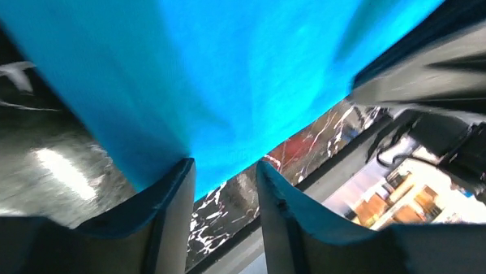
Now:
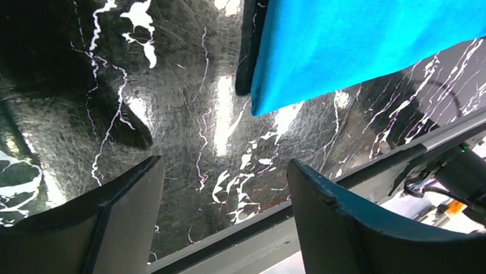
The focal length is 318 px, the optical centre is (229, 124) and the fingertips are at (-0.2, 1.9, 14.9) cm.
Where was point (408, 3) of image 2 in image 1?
[281, 97]
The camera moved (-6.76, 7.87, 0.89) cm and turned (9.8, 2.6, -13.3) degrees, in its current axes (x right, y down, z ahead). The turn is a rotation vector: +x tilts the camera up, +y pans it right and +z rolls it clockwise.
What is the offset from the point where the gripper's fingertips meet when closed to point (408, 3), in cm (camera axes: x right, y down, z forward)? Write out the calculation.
Same point in image 1: (281, 97)
Lens distortion: small
Corrected for the turn = (281, 97) rotated by (-9.8, -2.6, 13.3) degrees = (265, 162)
Parallax in y = 162 - 3 = 159 px
Pixels from centre = 162 - 124 = 38 px
Depth = (focal length × move down - pixels from centre × move ahead) / parallax = (318 × 7.87 - 38 × 0.89) / 159 = (2502.66 - 33.82) / 159 = 2468.84 / 159 = 15.5 cm
Right of the camera ≈ 8.9 cm
Down from the camera ≈ -6.0 cm
Offset = (right, down, depth) - fingertips = (8.9, -6.0, 15.5) - (-0.2, 1.9, 14.9) = (9.1, -7.9, 0.6) cm
Between the fingers? no
